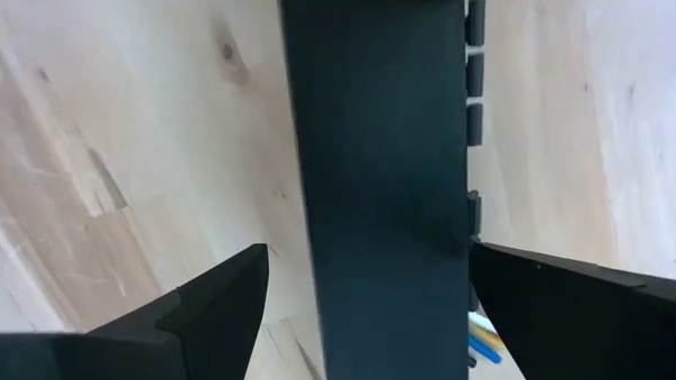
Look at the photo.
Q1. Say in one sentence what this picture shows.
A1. A long, flat dark object lies across a pale wooden surface, with two black gripper fingers reaching in from the lower corners.

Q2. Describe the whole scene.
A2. The camera looks at a light wooden surface with visible grain and knots. A long dark panel runs from top to bottom through the middle, with a row of small dark pieces along its right edge. Black gripper fingers come in from both sides at the bottom, and a few thin coloured items, including a blue one, show near the right finger.

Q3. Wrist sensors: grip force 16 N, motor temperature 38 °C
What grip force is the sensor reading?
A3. The grip force reading is 16 N.

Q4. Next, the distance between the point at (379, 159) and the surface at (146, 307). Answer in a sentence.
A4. The 3D distance between the point at (379, 159) and the surface at (146, 307) comes to 6.8 cm.

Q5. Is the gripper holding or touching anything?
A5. Nothing clearly held; its fingers are open.

